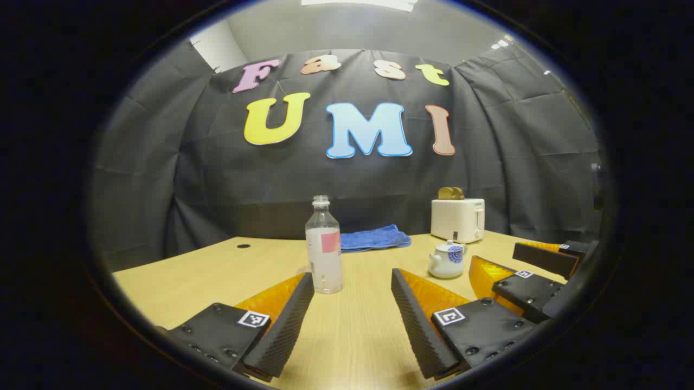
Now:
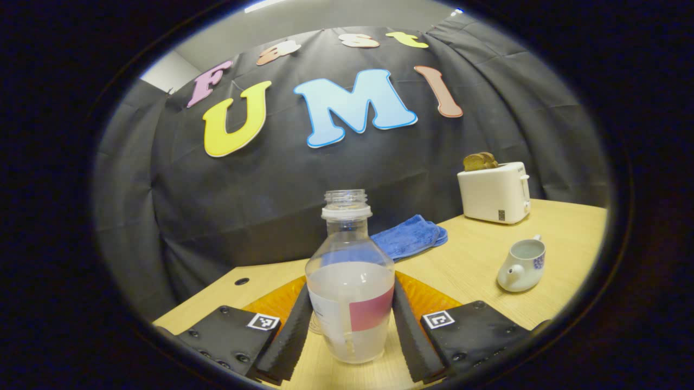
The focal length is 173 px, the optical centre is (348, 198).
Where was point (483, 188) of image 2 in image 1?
[447, 213]
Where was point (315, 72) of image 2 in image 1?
[346, 95]
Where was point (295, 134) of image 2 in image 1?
[319, 143]
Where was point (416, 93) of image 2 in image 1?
[419, 130]
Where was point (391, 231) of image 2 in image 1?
[371, 232]
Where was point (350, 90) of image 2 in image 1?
[368, 118]
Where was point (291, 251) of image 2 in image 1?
[289, 231]
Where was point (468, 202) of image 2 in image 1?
[434, 223]
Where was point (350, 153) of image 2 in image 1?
[355, 167]
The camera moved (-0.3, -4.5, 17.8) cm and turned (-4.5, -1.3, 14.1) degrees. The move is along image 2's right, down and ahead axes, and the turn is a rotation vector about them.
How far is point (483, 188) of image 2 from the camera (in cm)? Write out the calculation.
Match in image 1: (447, 213)
Lens distortion: too large to triangulate
Depth ≈ 37.8 cm
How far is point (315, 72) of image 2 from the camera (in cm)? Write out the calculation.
Match in image 1: (346, 95)
Lens distortion: too large to triangulate
Depth ≈ 49.0 cm
